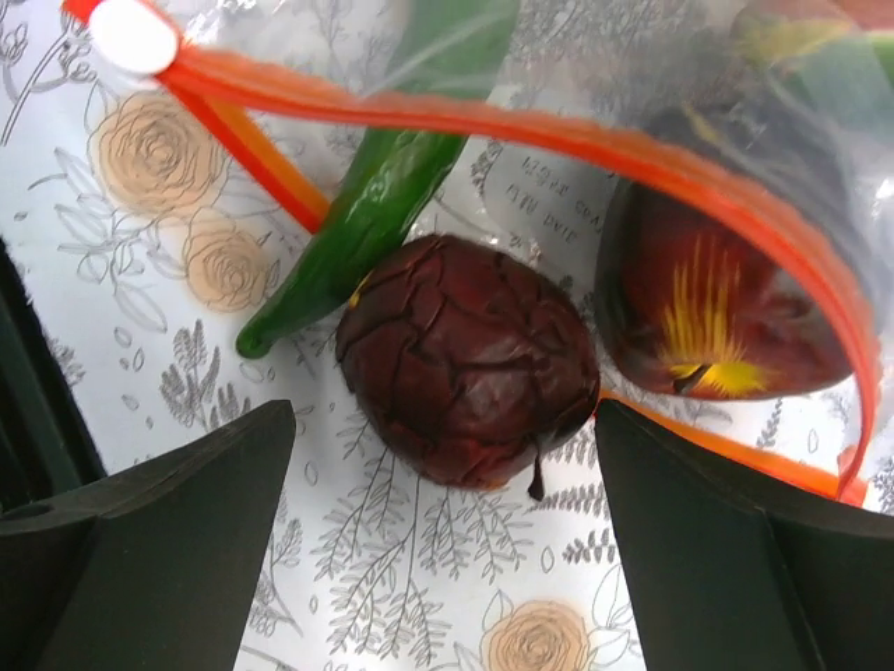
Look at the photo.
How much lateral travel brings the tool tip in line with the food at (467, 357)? 0.6 cm to the right
